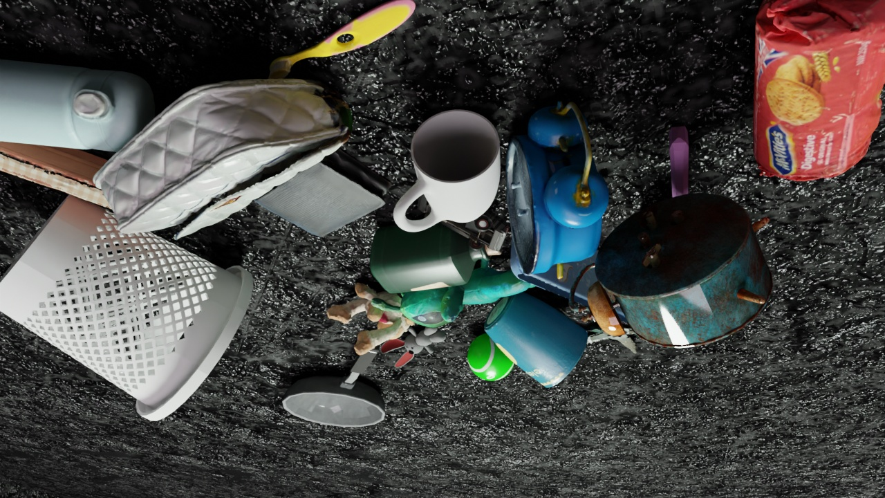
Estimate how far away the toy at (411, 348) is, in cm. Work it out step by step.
Opposite edges: (383, 353), (437, 328)
True size ≈ 8.4 cm
Apparent size = √((437 - 383)² + (353 - 328)²) = 60 px
Focal length ≈ 630 px
Depth = focal length · true size / apparent size = 630 · 8.4 / 60 = 88.2 cm
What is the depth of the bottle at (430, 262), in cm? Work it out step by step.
Opposite edges: (369, 259), (500, 254)
True size ≈ 13.5 cm
Apparent size = √((500 - 369)² + (259 - 254)²) = 131 px
Depth = focal length · true size / apparent size = 630 · 13.5 / 131 = 64.9 cm
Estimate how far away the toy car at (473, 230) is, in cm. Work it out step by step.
Opposite edges: (420, 195), (504, 244)
True size ≈ 9.2 cm
Apparent size = √((504 - 420)² + (244 - 195)²) = 97 px
Depth = focal length · true size / apparent size = 630 · 9.2 / 97 = 59.8 cm
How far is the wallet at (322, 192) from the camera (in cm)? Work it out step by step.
Opposite edges: (255, 201), (389, 184)
True size ≈ 13.1 cm
Apparent size = √((389 - 255)² + (201 - 184)²) = 135 px
Depth = focal length · true size / apparent size = 630 · 13.1 / 135 = 61.1 cm
